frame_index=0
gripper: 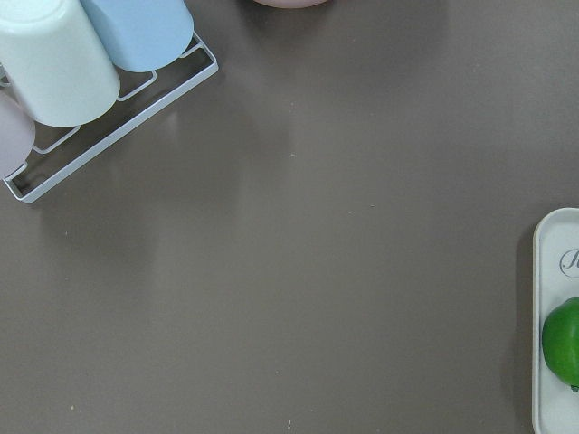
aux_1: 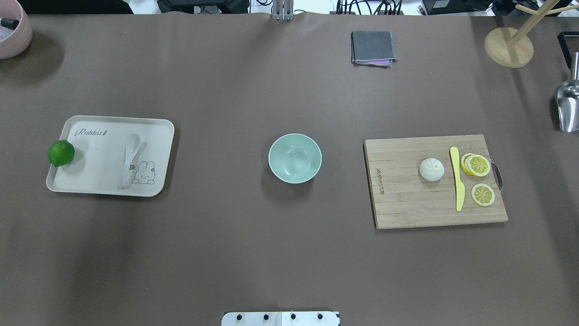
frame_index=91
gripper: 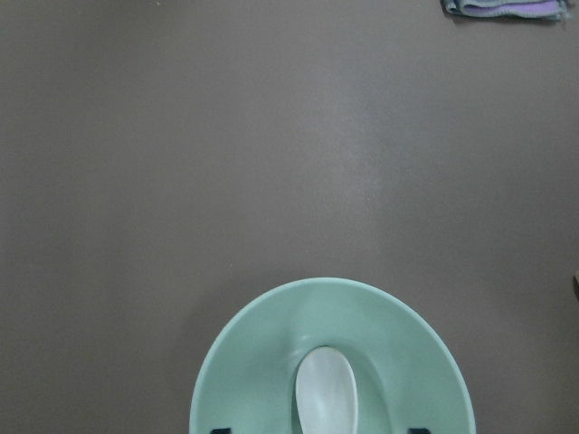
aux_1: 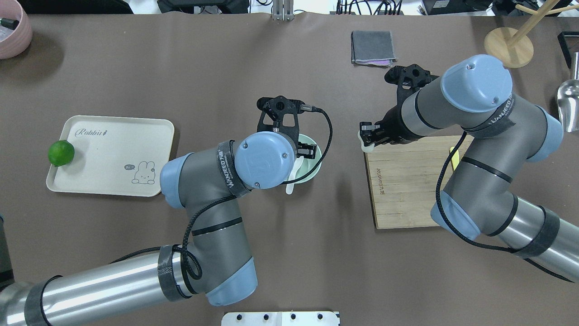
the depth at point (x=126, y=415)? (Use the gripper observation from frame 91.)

approximately 243 mm

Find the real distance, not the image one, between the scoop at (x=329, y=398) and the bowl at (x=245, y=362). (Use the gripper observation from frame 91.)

approximately 55 mm

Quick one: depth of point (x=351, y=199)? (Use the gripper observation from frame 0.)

approximately 398 mm

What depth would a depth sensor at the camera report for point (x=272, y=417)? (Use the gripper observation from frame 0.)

approximately 361 mm

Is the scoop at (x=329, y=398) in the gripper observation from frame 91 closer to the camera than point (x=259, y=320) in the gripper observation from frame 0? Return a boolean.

true

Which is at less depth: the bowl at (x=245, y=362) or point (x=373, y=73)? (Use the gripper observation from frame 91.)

the bowl at (x=245, y=362)

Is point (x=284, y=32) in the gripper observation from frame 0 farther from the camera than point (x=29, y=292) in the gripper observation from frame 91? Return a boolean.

true

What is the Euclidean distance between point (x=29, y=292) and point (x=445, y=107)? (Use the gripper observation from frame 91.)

approximately 341 mm

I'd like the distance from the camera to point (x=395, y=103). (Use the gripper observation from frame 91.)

approximately 354 mm

